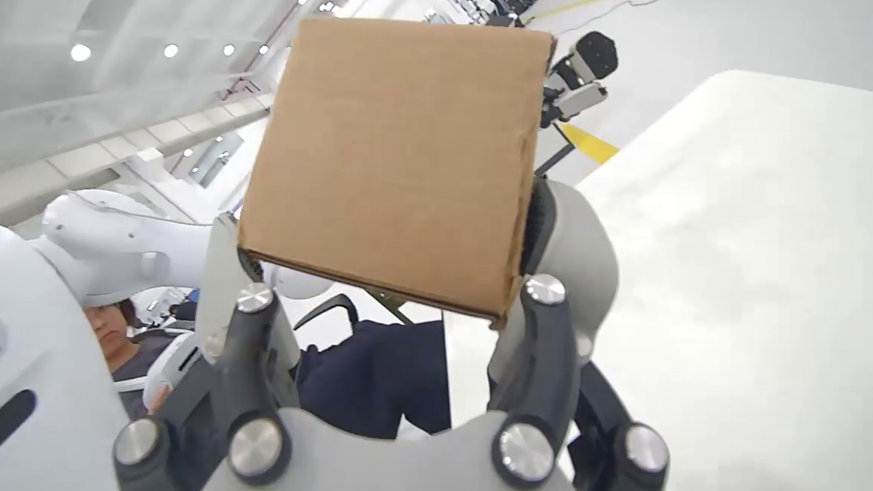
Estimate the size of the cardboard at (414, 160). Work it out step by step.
Actual span ≈ 7.7 cm
Endpoints: (263, 137), (531, 179)
Span in the image = √((531 - 263)² + (179 - 137)²) = 271 px
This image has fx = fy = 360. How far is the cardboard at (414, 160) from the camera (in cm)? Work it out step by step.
Distance from the camera = focal length · actual span / span in the image = 360 · 7.7 / 271 = 10.2 cm
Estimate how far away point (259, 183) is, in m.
0.10
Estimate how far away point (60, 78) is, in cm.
423.8
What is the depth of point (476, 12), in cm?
491.7
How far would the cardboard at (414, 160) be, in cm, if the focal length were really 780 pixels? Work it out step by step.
Distance from the camera = focal length · actual span / span in the image = 780 · 7.7 / 271 = 22.2 cm
